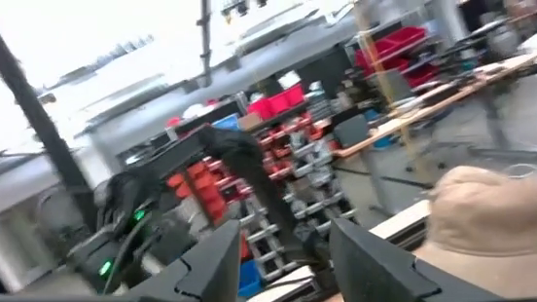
From this vantage point, how far off is the tan brim located at 518,277 (cm)? Answer in a sentence. The camera is separated from the tan brim located at 518,277 by 26 centimeters.
From this vantage point, how far off is the hat located at 493,244 (cm)? Answer in a sentence. The camera is separated from the hat located at 493,244 by 27 centimeters.
lateral/vertical alignment correction for the tan brim located at 518,277
(Unit: cm) Answer in a sentence. In the wrist camera view, aligning the jaws with the tan brim located at 518,277 takes a move of 21 centimeters to the right and 11 centimeters down.
teleop check: sideways distance from claw to the hat located at 493,244 (cm)? Answer in a sentence. The lateral offset of the hat located at 493,244 from the gripper fingertips is 20 centimeters to the right.
Up or down, going by the wrist camera, to point the end effector at the hat located at 493,244? Answer in a sentence. The gripper, to aim squarely at the hat located at 493,244, must move in the image down.
